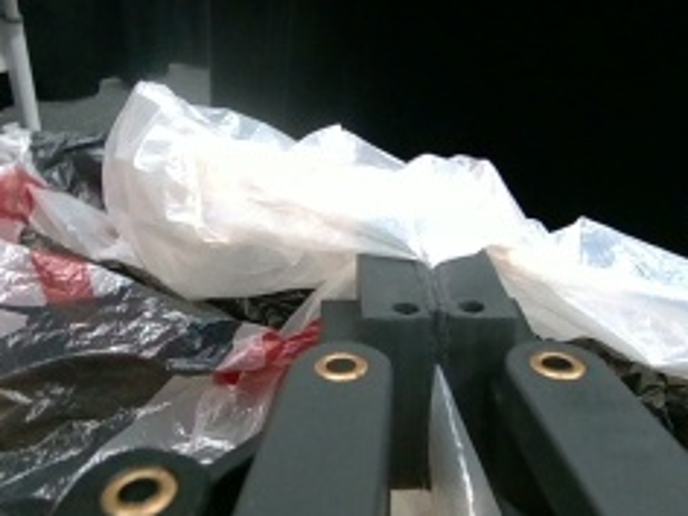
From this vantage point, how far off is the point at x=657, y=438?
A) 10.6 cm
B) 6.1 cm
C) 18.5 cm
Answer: B
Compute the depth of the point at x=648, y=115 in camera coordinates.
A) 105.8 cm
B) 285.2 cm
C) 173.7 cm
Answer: A
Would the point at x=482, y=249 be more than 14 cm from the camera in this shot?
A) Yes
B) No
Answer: B
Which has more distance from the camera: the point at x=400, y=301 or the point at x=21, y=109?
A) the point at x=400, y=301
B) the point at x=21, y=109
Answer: B
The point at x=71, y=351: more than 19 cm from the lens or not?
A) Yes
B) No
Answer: B
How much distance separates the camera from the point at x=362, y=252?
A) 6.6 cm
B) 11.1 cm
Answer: B
